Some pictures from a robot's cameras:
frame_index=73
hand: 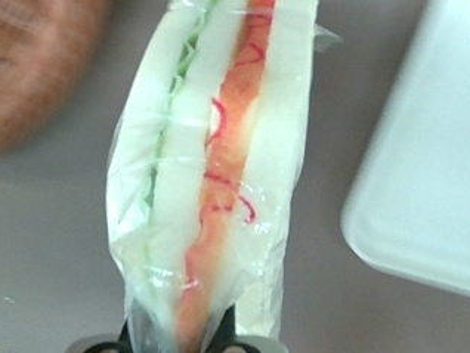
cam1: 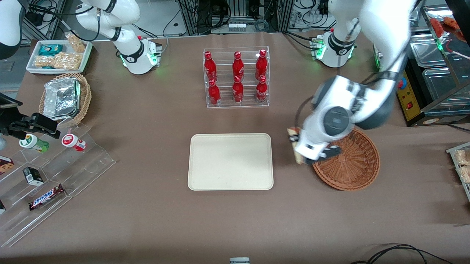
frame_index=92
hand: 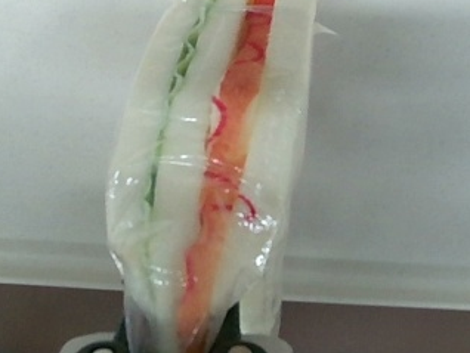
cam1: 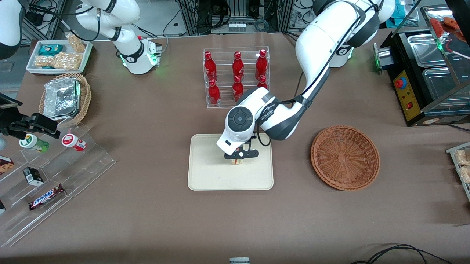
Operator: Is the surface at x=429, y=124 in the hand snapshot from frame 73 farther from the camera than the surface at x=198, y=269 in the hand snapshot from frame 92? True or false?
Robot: True
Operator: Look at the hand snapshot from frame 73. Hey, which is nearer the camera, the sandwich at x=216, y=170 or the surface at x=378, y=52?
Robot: The sandwich at x=216, y=170
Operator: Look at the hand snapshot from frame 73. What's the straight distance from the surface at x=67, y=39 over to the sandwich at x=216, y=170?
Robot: About 7.0 inches
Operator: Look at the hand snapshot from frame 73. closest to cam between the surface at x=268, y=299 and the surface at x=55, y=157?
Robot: The surface at x=268, y=299
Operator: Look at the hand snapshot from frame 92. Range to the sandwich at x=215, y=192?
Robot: About 5.2 inches
